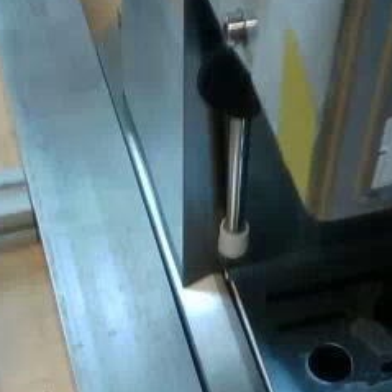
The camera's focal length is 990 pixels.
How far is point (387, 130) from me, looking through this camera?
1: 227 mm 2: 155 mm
1
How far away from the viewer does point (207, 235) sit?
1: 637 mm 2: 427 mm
2
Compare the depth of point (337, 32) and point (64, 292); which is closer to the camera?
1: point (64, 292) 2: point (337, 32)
2
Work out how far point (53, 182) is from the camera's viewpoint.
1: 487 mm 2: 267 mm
1
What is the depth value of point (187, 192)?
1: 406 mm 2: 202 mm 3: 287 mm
1
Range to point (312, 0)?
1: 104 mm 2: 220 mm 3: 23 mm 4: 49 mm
2
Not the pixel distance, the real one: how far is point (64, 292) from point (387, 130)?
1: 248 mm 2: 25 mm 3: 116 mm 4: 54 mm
1
